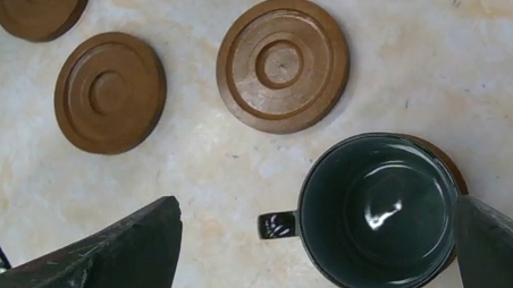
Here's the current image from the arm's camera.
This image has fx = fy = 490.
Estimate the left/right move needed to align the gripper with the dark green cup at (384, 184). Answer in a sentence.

Laterally, the dark green cup at (384, 184) lies away from the gripper tips by 42 mm to the right.

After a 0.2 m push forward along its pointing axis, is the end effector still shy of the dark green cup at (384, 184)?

Nope.

